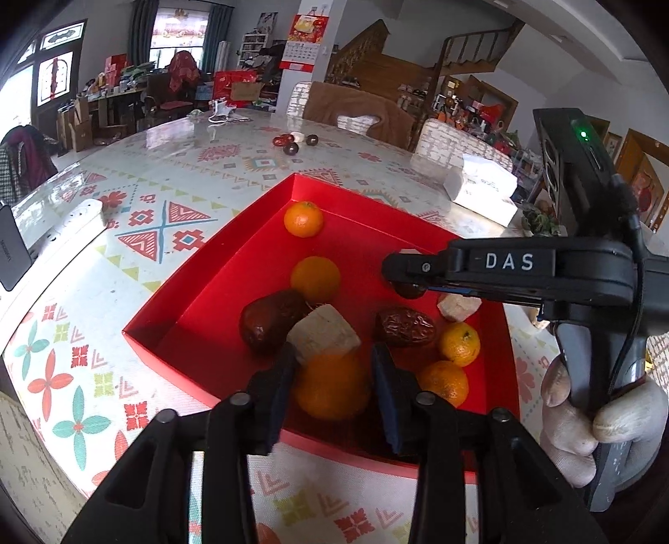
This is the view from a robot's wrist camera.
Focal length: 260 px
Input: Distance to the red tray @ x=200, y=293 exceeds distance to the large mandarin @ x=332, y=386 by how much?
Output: Approximately 6 centimetres
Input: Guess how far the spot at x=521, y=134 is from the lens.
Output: Approximately 315 centimetres
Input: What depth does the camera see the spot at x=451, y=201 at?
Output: Approximately 43 centimetres
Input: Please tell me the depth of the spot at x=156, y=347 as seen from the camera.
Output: Approximately 13 centimetres
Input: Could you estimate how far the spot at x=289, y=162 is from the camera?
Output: Approximately 37 centimetres
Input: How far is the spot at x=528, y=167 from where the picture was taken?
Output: Approximately 273 centimetres
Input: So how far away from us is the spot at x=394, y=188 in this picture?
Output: Approximately 39 centimetres
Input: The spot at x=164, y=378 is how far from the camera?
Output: Approximately 12 centimetres
